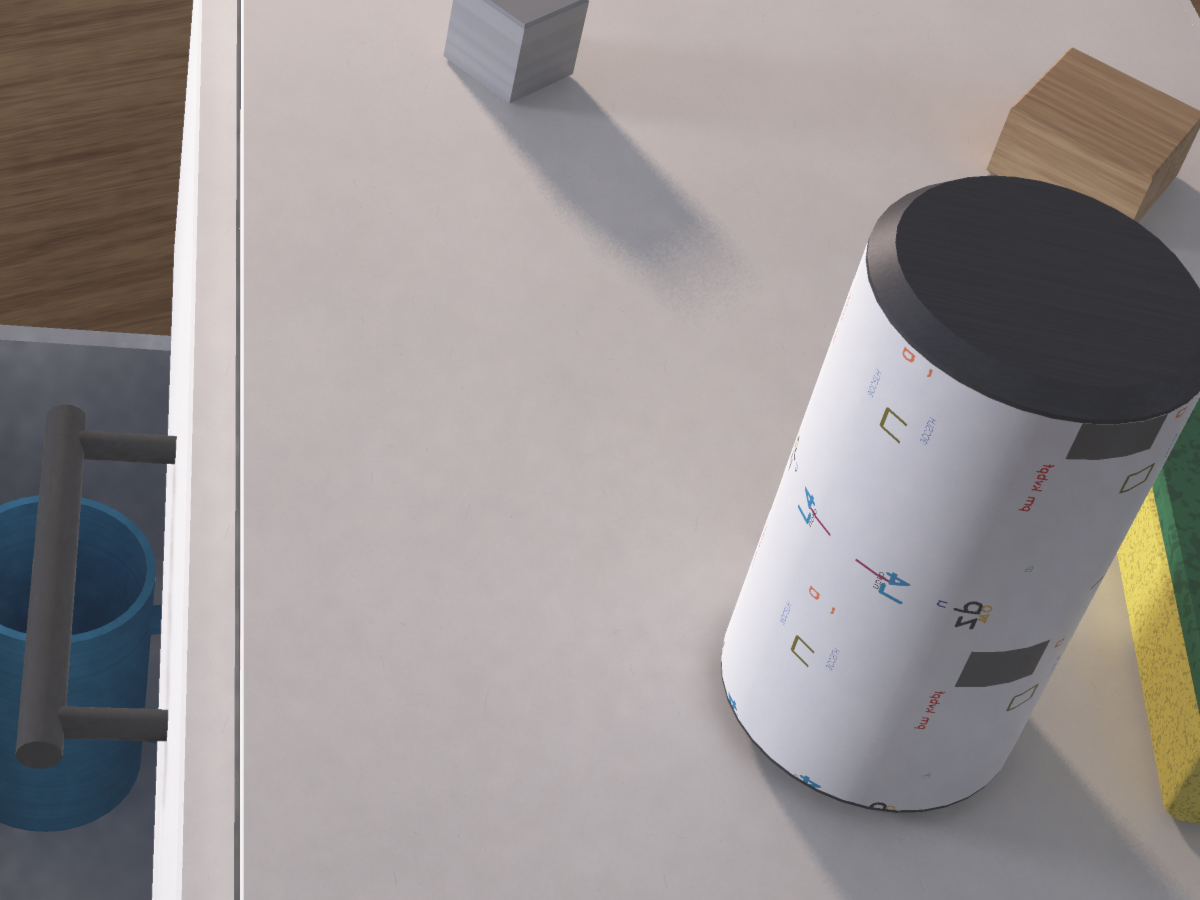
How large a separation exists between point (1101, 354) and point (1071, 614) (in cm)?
6.3

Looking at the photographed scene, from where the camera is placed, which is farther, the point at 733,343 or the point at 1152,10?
the point at 1152,10

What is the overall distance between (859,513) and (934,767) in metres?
0.067

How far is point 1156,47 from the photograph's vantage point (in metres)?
0.697

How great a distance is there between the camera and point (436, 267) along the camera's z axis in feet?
1.800

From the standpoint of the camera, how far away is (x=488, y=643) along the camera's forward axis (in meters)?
0.463

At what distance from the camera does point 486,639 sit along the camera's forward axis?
0.464 m

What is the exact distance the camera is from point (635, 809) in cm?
44.0

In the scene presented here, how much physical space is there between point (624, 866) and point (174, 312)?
1.114 feet

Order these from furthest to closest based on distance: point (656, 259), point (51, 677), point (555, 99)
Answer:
point (555, 99), point (656, 259), point (51, 677)

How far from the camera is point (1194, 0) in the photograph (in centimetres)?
327.2

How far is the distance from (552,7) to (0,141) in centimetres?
63.9

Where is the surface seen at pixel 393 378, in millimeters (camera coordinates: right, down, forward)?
(-49, -17, 516)

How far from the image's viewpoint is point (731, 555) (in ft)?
1.629

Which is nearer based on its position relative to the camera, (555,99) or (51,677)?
(51,677)

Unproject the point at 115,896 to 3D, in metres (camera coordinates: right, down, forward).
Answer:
(-0.168, 0.155, 0.751)

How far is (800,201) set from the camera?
59.9 cm
